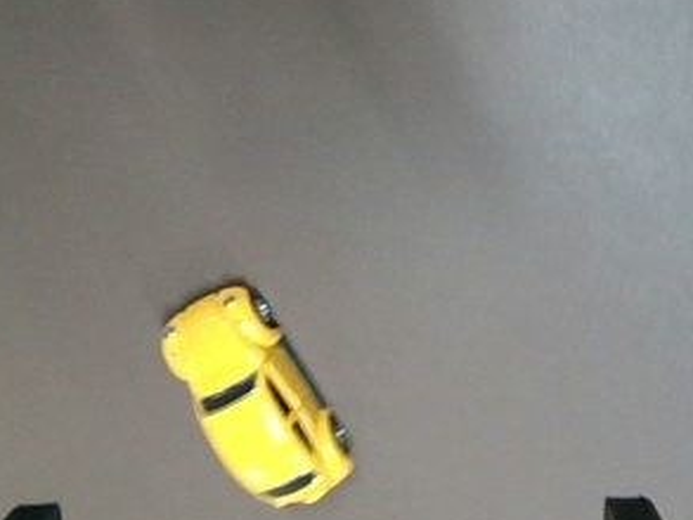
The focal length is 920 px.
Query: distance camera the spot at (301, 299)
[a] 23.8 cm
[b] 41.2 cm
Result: [b] 41.2 cm
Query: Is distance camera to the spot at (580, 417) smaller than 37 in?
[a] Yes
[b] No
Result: [a] Yes
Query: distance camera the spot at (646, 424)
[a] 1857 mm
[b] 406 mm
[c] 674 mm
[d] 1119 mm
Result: [b] 406 mm
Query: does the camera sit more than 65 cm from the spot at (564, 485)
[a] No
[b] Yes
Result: [a] No
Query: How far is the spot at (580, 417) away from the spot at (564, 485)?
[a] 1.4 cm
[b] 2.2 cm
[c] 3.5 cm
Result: [c] 3.5 cm
